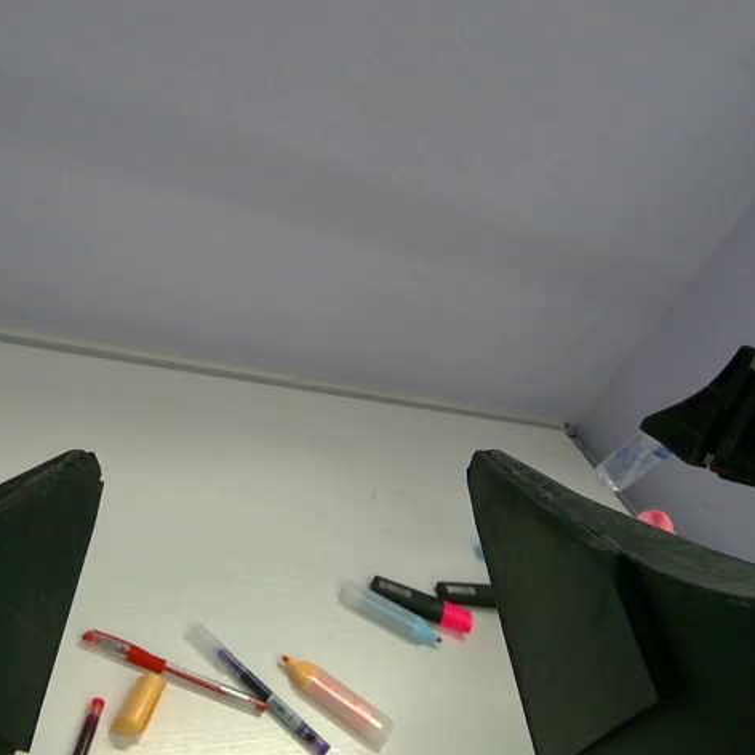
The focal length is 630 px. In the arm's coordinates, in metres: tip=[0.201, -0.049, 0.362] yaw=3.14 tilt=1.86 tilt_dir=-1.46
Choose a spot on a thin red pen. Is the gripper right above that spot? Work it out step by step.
Thin red pen: at (90, 723)
Going straight down, the gripper lands: below the image
Offset right in the image ≈ -0.017 m
Offset up in the image ≈ 0.111 m
Image right, in the arm's axes = (cos(yaw), sin(yaw)) = (cos(3.14), sin(3.14)) = (-1.000, 0.002)
Image up, in the arm's axes = (-sin(yaw), cos(yaw)) = (-0.002, -1.000)
Move = offset right · image right + offset up · image up = -0.017 · (-1.000, 0.002) + 0.111 · (-0.002, -1.000) = (0.017, -0.111) m
Goal = tip + move = (0.201, -0.049) + (0.017, -0.111) = (0.218, -0.160) m
Distance to move = √(0.017² + (-0.111)²) = 0.112 m
Lined up (within 0.02 m)? 0.112 ≥ 0.02, so no
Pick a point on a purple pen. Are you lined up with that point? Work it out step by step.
Purple pen: at (200, 639)
Going straight down, the gripper lands: below the image
Offset right in the image ≈ 0.050 m
Offset up in the image ≈ 0.197 m
Image right, in the arm's axes = (cos(yaw), sin(yaw)) = (cos(3.14), sin(3.14)) = (-1.000, 0.002)
Image up, in the arm's axes = (-sin(yaw), cos(yaw)) = (-0.002, -1.000)
Move = offset right · image right + offset up · image up = 0.050 · (-1.000, 0.002) + 0.197 · (-0.002, -1.000) = (-0.050, -0.197) m
Goal = tip + move = (0.201, -0.049) + (-0.050, -0.197) = (0.151, -0.246) m
Distance to move = √((-0.050)² + (-0.197)²) = 0.203 m
Lined up (within 0.02 m)? 0.203 ≥ 0.02, so no
